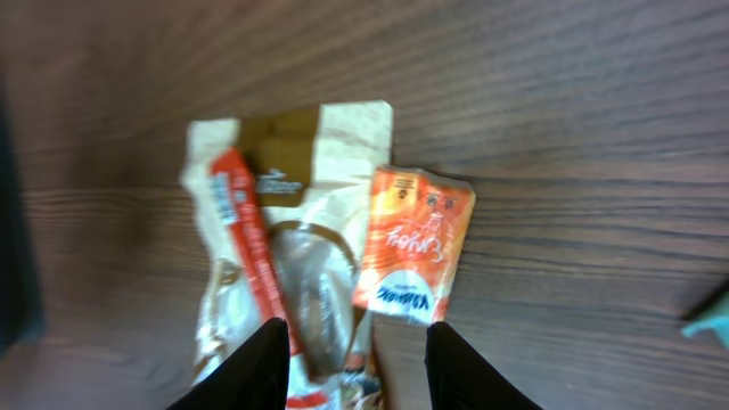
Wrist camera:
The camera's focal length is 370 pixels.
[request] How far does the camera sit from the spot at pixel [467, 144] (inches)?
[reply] 7.6
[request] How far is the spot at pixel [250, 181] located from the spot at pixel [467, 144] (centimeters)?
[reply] 12.4
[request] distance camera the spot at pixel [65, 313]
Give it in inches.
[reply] 15.4
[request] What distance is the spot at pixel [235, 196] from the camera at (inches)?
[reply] 8.6
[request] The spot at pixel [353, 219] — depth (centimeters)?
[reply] 21.4
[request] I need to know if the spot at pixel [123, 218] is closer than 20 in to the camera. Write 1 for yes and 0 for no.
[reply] 1
